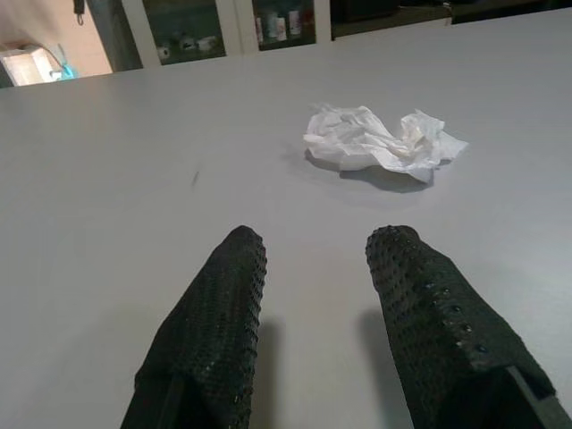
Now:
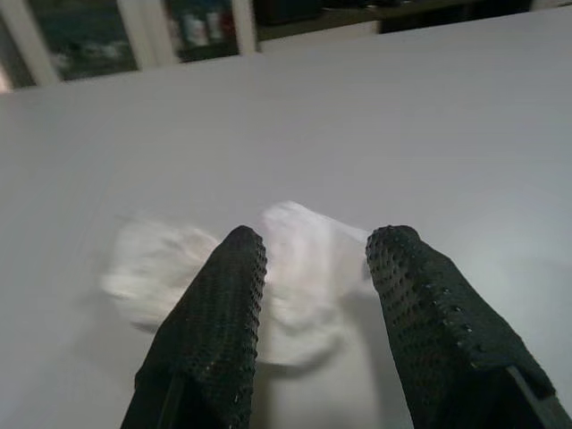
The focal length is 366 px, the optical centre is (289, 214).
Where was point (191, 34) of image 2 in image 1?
[274, 30]
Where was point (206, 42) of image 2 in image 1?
[285, 38]
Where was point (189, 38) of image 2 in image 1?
[270, 34]
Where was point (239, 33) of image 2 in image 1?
[318, 27]
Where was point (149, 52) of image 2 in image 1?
[233, 45]
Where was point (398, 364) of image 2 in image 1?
on the gripper
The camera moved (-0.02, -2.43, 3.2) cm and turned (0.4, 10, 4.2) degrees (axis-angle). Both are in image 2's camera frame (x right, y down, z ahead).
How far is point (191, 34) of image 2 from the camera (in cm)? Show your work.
Match in image 1: (274, 30)
Lens distortion: small
With the camera's turn undone = (274, 30) rotated by (-0.4, -10, -4.2) degrees = (195, 32)
Disparity in x = 195 - 191 = 4 px, too small to triangulate
Depth ≈ 97.8 cm
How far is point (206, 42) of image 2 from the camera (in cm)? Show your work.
Match in image 1: (285, 38)
Lens distortion: small
With the camera's turn undone = (285, 38) rotated by (-0.4, -10, -4.2) degrees = (207, 41)
Disparity in x = 207 - 206 = 1 px, too small to triangulate
Depth ≈ 99.3 cm
